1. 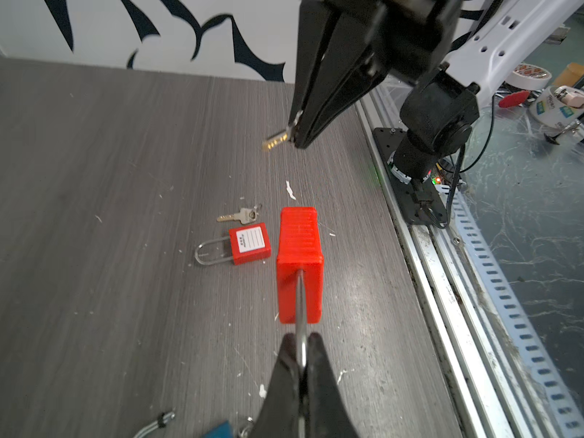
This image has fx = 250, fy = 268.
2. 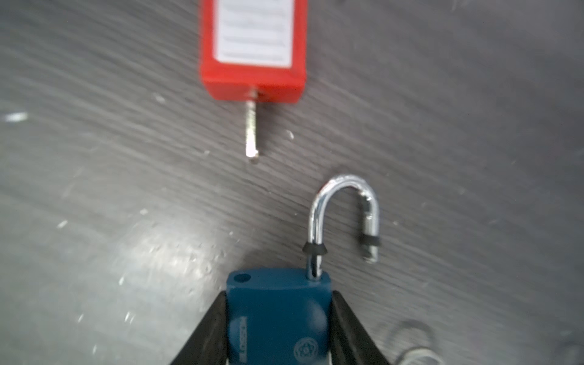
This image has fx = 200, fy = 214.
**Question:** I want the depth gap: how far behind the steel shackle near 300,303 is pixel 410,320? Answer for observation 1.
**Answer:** approx. 19.6 centimeters

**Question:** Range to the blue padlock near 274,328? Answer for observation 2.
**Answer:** approx. 8.1 centimeters

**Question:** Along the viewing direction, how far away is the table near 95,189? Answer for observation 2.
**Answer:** approx. 9.4 centimeters

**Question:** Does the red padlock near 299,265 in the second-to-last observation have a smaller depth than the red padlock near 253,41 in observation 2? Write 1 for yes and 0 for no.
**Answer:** 0

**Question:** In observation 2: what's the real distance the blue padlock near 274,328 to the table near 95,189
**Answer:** approx. 9.8 centimeters

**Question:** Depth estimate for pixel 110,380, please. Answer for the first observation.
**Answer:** approx. 23.5 centimeters

